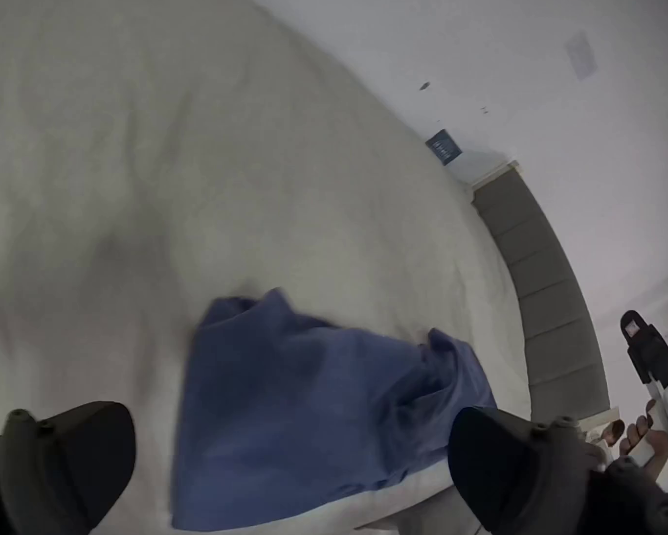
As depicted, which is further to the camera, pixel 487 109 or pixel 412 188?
pixel 487 109

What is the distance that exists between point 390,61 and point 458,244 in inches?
29.95

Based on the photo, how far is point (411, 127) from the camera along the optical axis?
113.0 centimetres

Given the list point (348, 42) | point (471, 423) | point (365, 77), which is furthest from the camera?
point (365, 77)

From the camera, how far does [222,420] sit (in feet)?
0.448

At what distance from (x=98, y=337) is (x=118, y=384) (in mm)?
28

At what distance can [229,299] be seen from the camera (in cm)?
18.0

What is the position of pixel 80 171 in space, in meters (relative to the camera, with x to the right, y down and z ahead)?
(-0.169, -0.067, 0.127)

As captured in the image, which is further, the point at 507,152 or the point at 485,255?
the point at 507,152

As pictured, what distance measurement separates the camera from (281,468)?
0.148 metres

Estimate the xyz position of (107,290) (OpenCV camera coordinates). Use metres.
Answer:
(-0.128, 0.013, 0.123)

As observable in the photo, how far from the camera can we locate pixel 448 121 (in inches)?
42.90

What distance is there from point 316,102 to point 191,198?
362mm

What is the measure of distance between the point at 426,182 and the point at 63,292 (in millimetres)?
794

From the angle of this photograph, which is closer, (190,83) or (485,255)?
(190,83)

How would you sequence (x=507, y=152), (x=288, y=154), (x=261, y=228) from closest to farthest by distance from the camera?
(x=261, y=228) → (x=288, y=154) → (x=507, y=152)

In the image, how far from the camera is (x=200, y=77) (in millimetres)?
249

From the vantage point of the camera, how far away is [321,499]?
160mm

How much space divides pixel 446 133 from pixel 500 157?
35.9 cm

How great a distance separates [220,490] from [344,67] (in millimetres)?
1048

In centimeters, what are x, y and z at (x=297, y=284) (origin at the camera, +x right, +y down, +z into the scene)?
(-3.1, 1.5, 23.5)

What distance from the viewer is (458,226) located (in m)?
0.779

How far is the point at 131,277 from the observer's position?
0.136m
